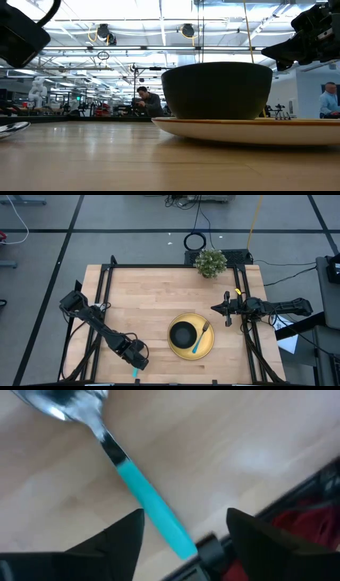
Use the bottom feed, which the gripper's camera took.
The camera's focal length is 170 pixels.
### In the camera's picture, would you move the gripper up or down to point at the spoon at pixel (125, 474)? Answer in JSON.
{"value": "up"}

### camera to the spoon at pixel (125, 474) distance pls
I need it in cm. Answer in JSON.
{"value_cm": 10.5}

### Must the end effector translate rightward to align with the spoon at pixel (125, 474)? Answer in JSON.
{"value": false}

